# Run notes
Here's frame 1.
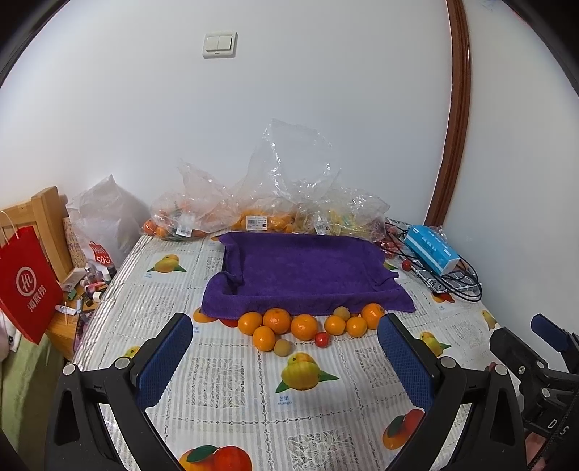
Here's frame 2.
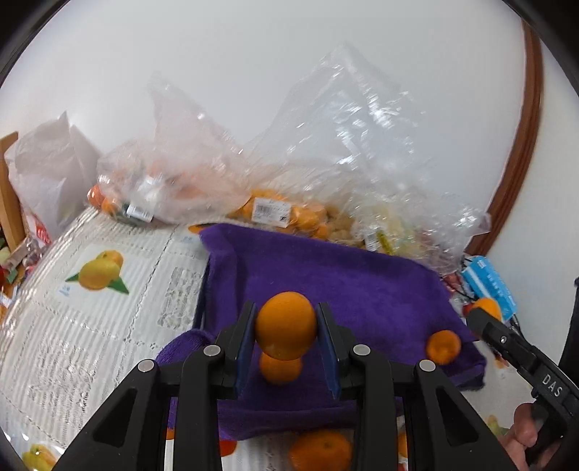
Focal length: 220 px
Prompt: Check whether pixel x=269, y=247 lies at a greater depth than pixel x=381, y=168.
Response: Yes

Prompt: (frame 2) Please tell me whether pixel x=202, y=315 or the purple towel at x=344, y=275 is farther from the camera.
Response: The purple towel at x=344, y=275

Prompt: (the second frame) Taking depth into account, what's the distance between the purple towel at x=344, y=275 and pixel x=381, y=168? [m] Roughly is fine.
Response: 0.16m

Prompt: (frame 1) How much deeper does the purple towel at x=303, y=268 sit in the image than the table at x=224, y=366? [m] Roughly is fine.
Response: 0.20m

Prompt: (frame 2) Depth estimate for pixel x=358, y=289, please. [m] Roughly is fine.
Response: 0.28m

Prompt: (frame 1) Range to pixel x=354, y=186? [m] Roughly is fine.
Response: 0.67m

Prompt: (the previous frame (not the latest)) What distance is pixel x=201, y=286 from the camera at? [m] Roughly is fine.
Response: 0.39m

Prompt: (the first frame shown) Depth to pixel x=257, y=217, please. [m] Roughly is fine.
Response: 0.57m

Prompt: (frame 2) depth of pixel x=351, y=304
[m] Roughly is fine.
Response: 0.26m

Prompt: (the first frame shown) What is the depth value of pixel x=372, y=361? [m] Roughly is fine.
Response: 0.30m

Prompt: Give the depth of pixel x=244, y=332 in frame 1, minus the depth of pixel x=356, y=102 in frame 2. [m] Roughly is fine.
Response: 0.14m

